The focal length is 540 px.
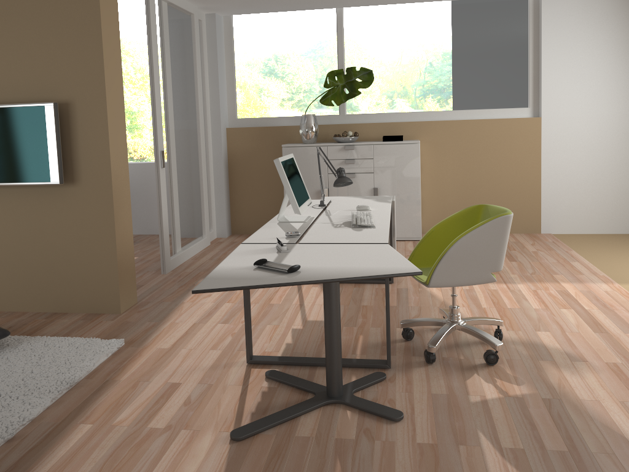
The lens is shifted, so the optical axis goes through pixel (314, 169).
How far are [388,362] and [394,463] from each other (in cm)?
80

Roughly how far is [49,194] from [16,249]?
0.51m

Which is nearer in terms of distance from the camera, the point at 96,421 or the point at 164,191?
the point at 96,421

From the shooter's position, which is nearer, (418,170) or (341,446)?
(341,446)

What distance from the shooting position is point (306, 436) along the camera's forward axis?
232 cm

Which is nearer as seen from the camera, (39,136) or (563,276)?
(39,136)

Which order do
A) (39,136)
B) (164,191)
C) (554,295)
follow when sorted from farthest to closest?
(164,191)
(554,295)
(39,136)

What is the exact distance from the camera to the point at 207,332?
11.5 ft

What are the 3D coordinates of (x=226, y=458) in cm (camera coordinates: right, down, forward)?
(-35, 117, 219)

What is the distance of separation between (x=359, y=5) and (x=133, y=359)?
175 inches

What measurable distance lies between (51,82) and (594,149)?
211 inches

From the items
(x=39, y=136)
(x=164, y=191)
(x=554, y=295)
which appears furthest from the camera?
(x=164, y=191)

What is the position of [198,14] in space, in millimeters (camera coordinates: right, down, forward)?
(-1293, -1726, 6036)

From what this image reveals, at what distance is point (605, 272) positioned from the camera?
4539 millimetres

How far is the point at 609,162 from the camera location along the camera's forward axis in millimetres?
5907

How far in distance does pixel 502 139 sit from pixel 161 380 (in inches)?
179

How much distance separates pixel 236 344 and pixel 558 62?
4632 millimetres

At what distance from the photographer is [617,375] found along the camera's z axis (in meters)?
2.76

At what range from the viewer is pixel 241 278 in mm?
2287

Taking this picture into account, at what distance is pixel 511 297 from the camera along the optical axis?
4000 millimetres

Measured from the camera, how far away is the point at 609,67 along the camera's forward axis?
581 centimetres

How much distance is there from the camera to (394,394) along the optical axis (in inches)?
104

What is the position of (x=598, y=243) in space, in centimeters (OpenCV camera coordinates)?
(291, 76, 555)
